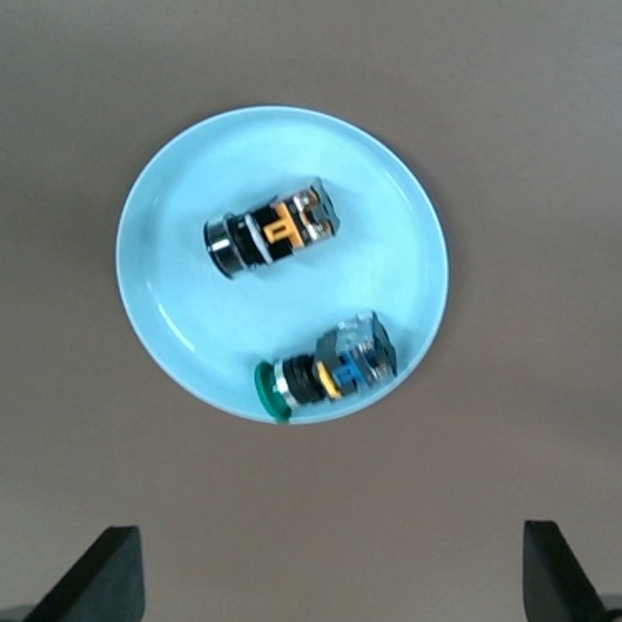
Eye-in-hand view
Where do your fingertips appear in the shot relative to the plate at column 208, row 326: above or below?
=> below
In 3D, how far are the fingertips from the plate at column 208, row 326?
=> 0.248 m
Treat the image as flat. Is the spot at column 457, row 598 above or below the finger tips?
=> below
